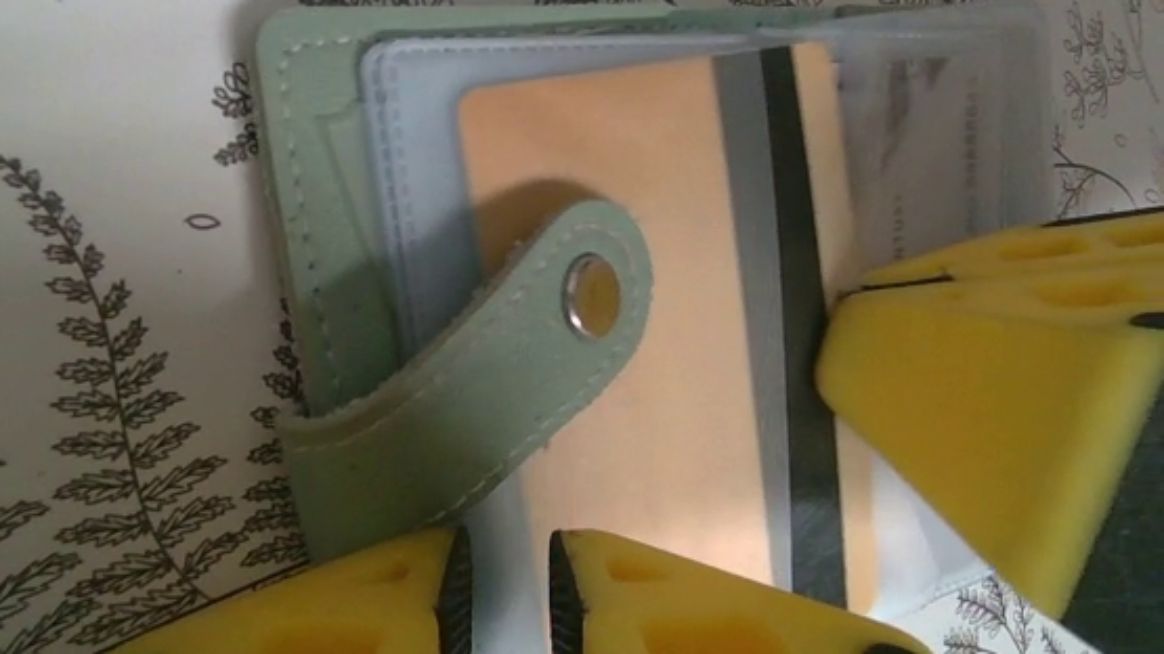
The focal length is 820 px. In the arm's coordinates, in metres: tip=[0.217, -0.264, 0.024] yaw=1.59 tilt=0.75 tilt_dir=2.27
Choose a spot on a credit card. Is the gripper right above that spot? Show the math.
Credit card: at (661, 181)
Spot straight below the gripper: (495, 554)
Gap right in the image: about 0.024 m
Gap up in the image: about 0.046 m
Image right, in the arm's axes = (cos(yaw), sin(yaw)) = (cos(1.59), sin(1.59)) = (-0.019, 1.000)
Image up, in the arm's axes = (-sin(yaw), cos(yaw)) = (-1.000, -0.019)
Move = gap right * image right + gap up * image up = 0.024 * (-0.019, 1.000) + 0.046 * (-1.000, -0.019) = (-0.046, 0.023) m
Goal = tip + move = (0.217, -0.264) + (-0.046, 0.023) = (0.171, -0.241) m
Length of the move = sqrt((-0.046)^2 + 0.023^2) = 0.051 m
Lined up (within 0.02 m)? 0.051 >= 0.02, so no
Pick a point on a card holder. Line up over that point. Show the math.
Card holder: at (309, 225)
Spot straight below the gripper: (495, 554)
Gap right in the image: about -0.021 m
Gap up in the image: about 0.039 m
Image right, in the arm's axes = (cos(yaw), sin(yaw)) = (cos(1.59), sin(1.59)) = (-0.019, 1.000)
Image up, in the arm's axes = (-sin(yaw), cos(yaw)) = (-1.000, -0.019)
Move = gap right * image right + gap up * image up = -0.021 * (-0.019, 1.000) + 0.039 * (-1.000, -0.019) = (-0.039, -0.022) m
Goal = tip + move = (0.217, -0.264) + (-0.039, -0.022) = (0.178, -0.286) m
Length of the move = sqrt((-0.039)^2 + (-0.022)^2) = 0.045 m
Lined up already (within 0.02 m)? 0.045 >= 0.02, so no
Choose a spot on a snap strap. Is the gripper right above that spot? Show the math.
Snap strap: at (535, 328)
Spot straight below the gripper: (495, 554)
Gap right in the image: about 0.001 m
Gap up in the image: about 0.028 m
Image right, in the arm's axes = (cos(yaw), sin(yaw)) = (cos(1.59), sin(1.59)) = (-0.019, 1.000)
Image up, in the arm's axes = (-sin(yaw), cos(yaw)) = (-1.000, -0.019)
Move = gap right * image right + gap up * image up = 0.001 * (-0.019, 1.000) + 0.028 * (-1.000, -0.019) = (-0.028, 0.000) m
Goal = tip + move = (0.217, -0.264) + (-0.028, 0.000) = (0.189, -0.264) m
Length of the move = sqrt((-0.028)^2 + 0.000^2) = 0.028 m
Lined up (within 0.02 m)? 0.028 >= 0.02, so no
